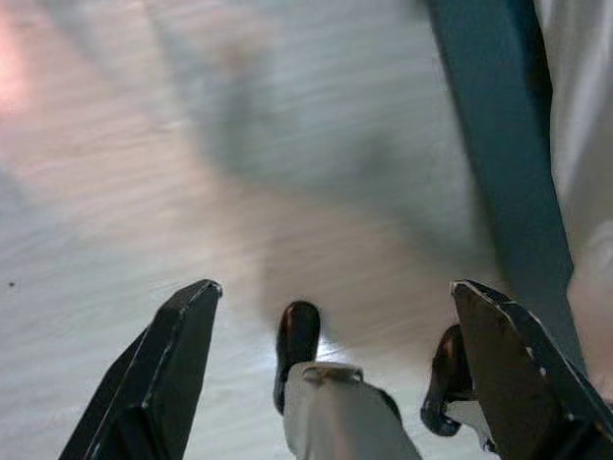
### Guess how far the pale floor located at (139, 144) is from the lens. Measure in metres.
That's 0.69 metres.

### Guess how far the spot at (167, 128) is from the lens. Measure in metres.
That's 0.70 metres.

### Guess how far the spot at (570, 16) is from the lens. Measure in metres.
That's 0.38 metres.

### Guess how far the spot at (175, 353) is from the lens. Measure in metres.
That's 0.08 metres.

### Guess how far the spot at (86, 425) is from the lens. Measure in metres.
That's 0.07 metres.

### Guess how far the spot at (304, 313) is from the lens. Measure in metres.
That's 0.65 metres.

